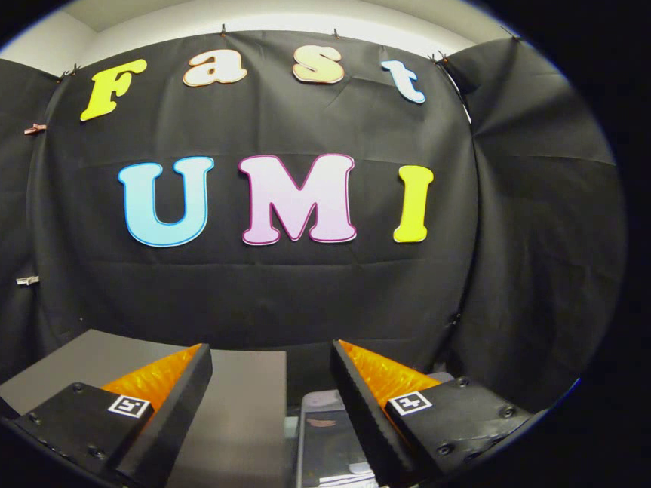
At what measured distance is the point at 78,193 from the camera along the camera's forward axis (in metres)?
0.52

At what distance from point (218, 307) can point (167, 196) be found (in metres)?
0.45

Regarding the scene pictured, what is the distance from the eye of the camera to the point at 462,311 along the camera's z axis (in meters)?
0.98

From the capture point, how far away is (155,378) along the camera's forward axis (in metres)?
0.08

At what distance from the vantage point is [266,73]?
0.65 m

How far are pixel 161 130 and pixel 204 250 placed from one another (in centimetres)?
49.4

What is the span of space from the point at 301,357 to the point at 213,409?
0.70 metres

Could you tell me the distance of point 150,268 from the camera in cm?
65.3

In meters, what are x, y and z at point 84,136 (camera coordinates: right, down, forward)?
(-0.849, -0.480, 0.483)

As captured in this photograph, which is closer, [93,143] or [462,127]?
[93,143]

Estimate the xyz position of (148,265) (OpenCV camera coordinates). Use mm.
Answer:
(-568, 81, 650)

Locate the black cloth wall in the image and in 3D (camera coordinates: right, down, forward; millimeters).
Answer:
[267,287], at (-185, 164, 774)

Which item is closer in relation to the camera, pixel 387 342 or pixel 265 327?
pixel 265 327

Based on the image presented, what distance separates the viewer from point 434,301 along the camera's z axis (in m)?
0.94

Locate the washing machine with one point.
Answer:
(329, 446)

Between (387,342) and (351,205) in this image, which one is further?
(387,342)

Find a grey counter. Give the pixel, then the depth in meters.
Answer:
(237, 408), 0.204 meters

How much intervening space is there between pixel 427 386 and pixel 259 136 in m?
0.81

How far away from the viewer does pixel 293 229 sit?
2.522 ft

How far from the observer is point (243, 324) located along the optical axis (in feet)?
2.52
